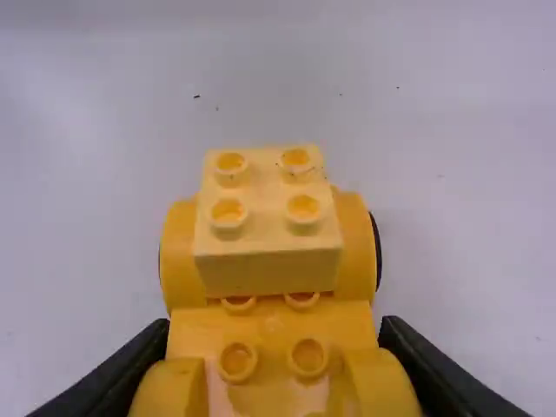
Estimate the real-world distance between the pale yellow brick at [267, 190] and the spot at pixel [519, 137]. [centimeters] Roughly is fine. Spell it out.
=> thirteen centimetres
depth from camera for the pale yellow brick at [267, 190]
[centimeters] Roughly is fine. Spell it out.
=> eight centimetres
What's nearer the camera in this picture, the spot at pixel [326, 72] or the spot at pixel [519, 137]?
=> the spot at pixel [519, 137]
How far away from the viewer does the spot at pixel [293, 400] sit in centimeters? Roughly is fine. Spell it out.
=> seven centimetres
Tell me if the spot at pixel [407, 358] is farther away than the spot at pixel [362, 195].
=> no
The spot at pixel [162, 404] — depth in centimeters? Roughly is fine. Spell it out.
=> six centimetres
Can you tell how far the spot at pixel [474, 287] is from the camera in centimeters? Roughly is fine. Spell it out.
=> eleven centimetres
